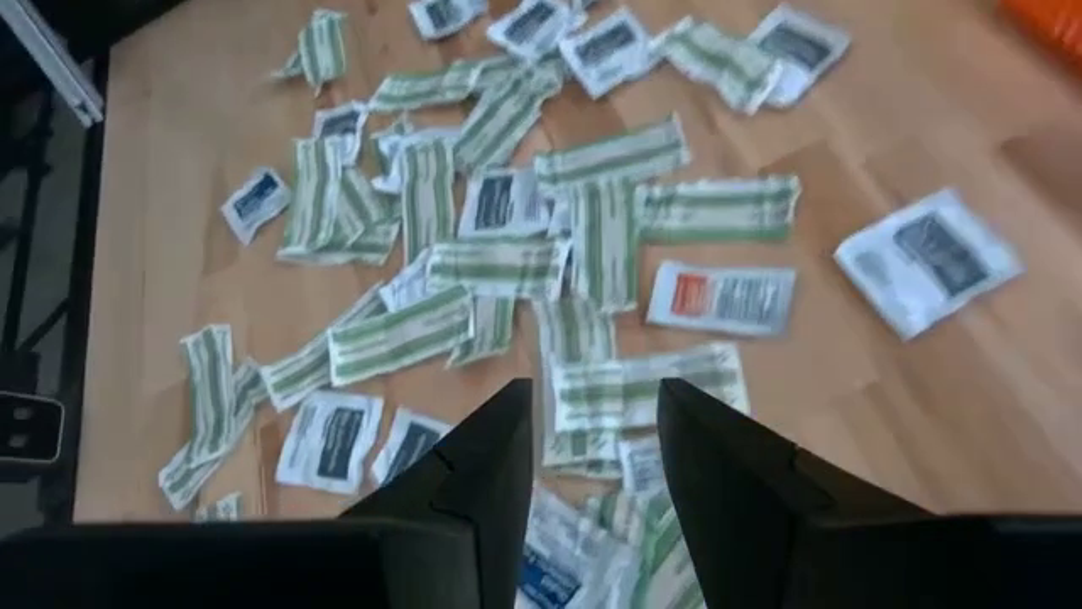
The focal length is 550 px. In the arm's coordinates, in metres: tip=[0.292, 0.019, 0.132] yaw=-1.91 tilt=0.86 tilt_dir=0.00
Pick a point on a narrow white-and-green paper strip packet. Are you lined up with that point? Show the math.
Narrow white-and-green paper strip packet: at (384, 344)
Spot straight below the gripper: (701, 484)
Error right in the picture ~ -0.163 m
Error up in the picture ~ 0.080 m
Picture right, in the arm's axes = (cos(yaw), sin(yaw)) = (cos(-1.91), sin(-1.91)) = (-0.333, -0.943)
Picture up, in the arm's axes = (-sin(yaw), cos(yaw)) = (0.943, -0.333)
Move = error right * picture right + error up * picture up = -0.163 * (-0.333, -0.943) + 0.080 * (0.943, -0.333) = (0.130, 0.127) m
Target = tip + move = (0.292, 0.019) + (0.130, 0.127) = (0.422, 0.146) m
Length of the move = sqrt(0.130**2 + 0.127**2) = 0.182 m
Lined up (within 0.02 m)? 0.182 >= 0.02, so no
